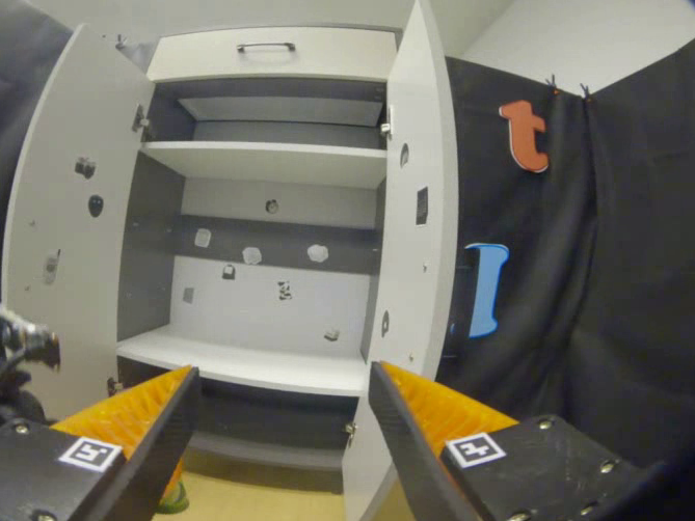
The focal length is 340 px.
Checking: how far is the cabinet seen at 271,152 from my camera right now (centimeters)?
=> It's 55.2 centimeters away.
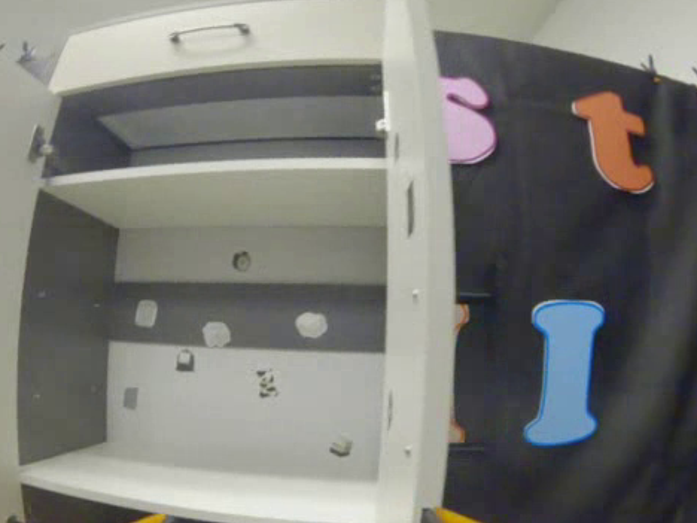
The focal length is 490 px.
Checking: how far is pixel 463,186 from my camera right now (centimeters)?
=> It's 91.2 centimeters away.
